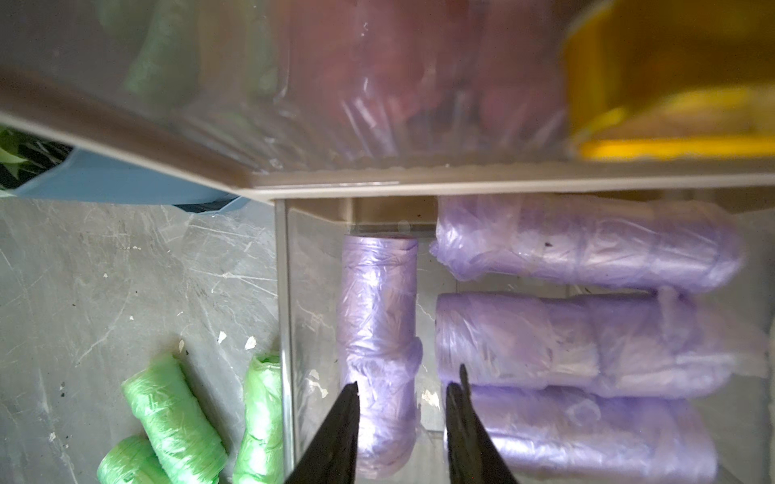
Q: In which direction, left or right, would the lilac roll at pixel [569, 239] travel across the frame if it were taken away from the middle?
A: right
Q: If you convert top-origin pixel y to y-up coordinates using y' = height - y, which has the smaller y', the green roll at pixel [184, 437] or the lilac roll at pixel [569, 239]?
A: the green roll
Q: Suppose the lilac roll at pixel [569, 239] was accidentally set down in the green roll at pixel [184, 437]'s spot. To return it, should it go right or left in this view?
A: right
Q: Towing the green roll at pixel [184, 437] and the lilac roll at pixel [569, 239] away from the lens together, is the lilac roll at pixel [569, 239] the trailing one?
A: yes
